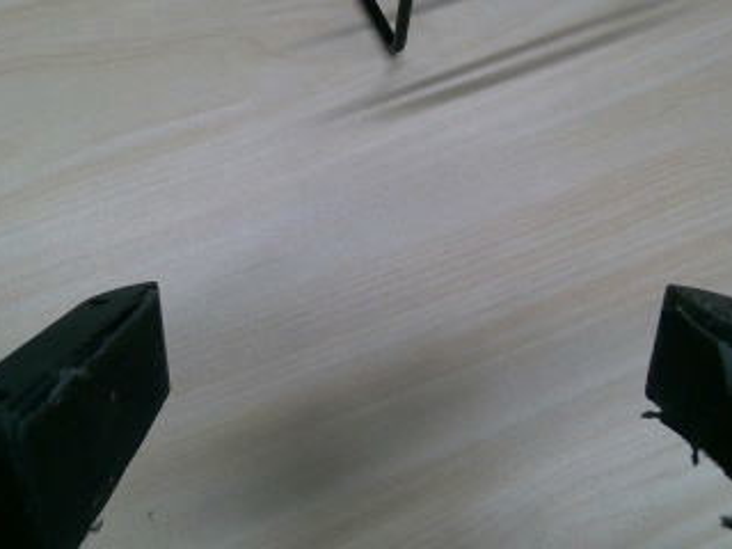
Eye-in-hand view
depth from camera for point [165, 479]
[meters]
0.129

Farther one, point [335, 408] or point [671, 94]?
point [671, 94]

What is the depth value of point [385, 211] (meters)?
0.154

